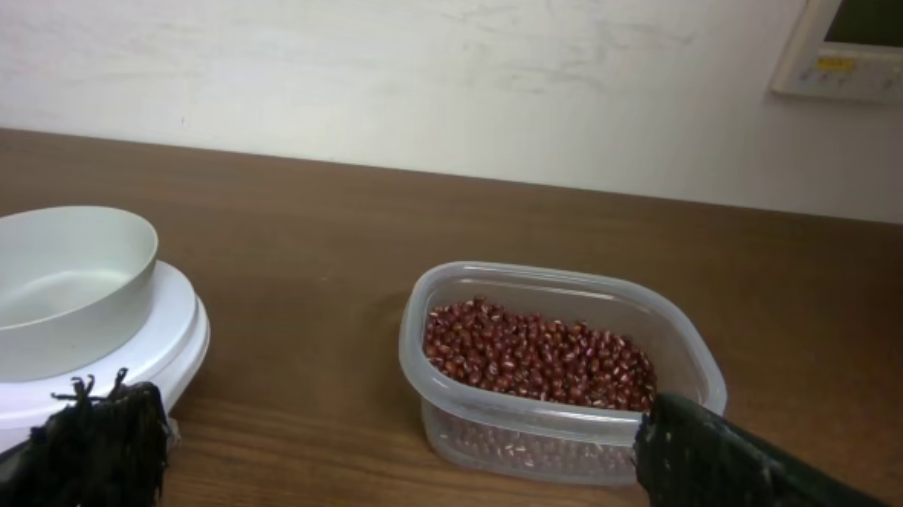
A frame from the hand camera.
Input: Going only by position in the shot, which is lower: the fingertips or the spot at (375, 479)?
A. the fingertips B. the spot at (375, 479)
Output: B
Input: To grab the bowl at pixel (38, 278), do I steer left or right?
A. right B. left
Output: B
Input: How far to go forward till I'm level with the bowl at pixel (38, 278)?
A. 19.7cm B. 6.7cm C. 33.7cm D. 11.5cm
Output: A
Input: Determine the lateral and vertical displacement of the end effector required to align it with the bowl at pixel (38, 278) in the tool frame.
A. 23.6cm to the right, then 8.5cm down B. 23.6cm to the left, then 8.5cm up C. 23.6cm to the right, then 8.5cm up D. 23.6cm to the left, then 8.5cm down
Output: D
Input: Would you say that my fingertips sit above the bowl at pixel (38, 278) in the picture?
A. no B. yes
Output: A
